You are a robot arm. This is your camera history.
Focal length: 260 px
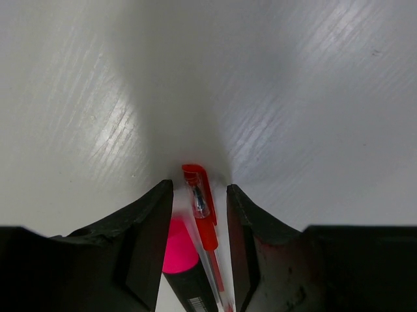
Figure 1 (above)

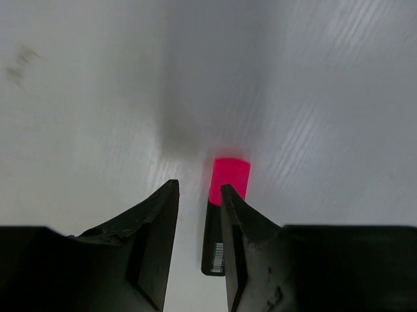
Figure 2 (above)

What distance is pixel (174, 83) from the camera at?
Approx. 6.5 in.
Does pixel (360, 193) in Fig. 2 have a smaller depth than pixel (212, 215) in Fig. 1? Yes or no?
No.
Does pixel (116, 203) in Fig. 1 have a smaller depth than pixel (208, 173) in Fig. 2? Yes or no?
Yes.
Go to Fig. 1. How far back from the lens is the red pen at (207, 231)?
Approx. 6.3 in.
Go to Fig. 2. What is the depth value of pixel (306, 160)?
Approx. 7.5 in.
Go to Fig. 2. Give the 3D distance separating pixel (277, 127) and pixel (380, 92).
Approx. 2.9 in.
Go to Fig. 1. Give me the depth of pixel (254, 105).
Approx. 5.2 in.
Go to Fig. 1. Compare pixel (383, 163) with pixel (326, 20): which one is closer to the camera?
Pixel (326, 20).
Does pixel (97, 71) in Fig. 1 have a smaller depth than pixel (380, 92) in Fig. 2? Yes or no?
Yes.
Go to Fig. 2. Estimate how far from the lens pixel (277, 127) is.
Approx. 7.1 in.
